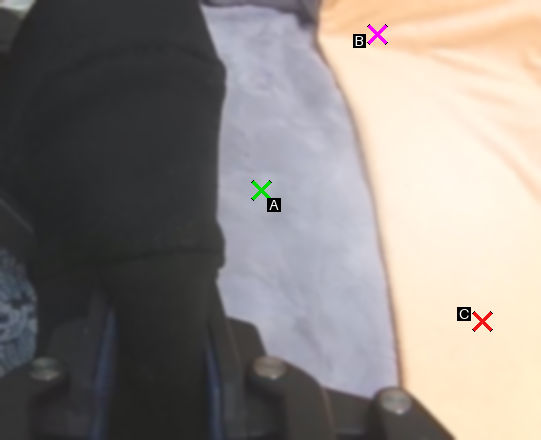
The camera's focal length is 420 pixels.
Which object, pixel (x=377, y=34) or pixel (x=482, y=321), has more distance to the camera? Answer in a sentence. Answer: Pixel (x=377, y=34) is farther.
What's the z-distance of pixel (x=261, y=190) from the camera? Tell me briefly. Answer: 28.8 cm from the camera.
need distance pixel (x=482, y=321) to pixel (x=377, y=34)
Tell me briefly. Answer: About 31.0 cm.
